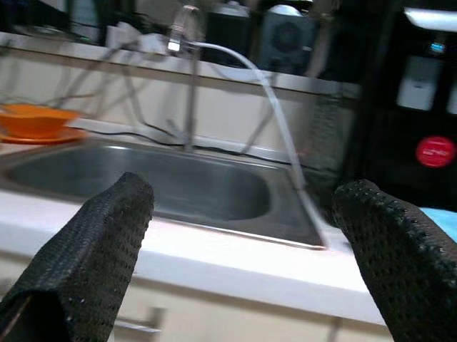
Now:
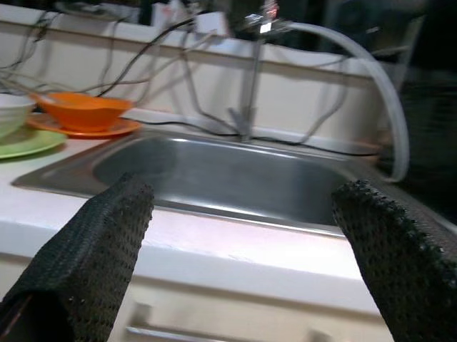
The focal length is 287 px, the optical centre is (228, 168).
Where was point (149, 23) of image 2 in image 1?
[104, 44]
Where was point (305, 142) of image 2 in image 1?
[247, 151]
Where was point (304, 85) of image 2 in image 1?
[243, 99]
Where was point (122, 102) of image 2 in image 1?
[71, 114]
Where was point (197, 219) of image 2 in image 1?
[63, 206]
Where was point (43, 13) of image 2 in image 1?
[8, 35]
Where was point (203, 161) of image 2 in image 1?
[144, 168]
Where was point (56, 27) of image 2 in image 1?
[20, 47]
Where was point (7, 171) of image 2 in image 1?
out of view
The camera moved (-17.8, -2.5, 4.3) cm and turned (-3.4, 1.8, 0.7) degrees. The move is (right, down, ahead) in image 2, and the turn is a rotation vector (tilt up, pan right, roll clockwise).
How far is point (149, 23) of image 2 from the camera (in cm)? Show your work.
In image 1: (104, 44)
Lens distortion: small
Corrected for the turn = (104, 44) rotated by (3.4, -1.8, -0.7) degrees = (88, 23)
Disparity in x = 88 - 149 = -61 px
Pixels from centre = 88 - 228 = -140 px
Depth = (focal length * move right - pixels from centre * move ahead) / disparity = (287 * (-17.8) - (-140) * 4.3) / (-61) = (-5108.6 - (-602)) / (-61) = -4506.6 / (-61) = 73.9 cm
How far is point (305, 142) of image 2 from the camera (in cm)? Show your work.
In image 1: (247, 151)
Lens distortion: small
Corrected for the turn = (247, 151) rotated by (3.4, -1.8, -0.7) degrees = (238, 134)
Disparity in x = 238 - 305 = -67 px
Pixels from centre = 238 - 228 = 10 px
Depth = (focal length * move right - pixels from centre * move ahead) / disparity = (287 * (-17.8) - 10 * 4.3) / (-67) = (-5108.6 - 43) / (-67) = -5151.6 / (-67) = 76.9 cm
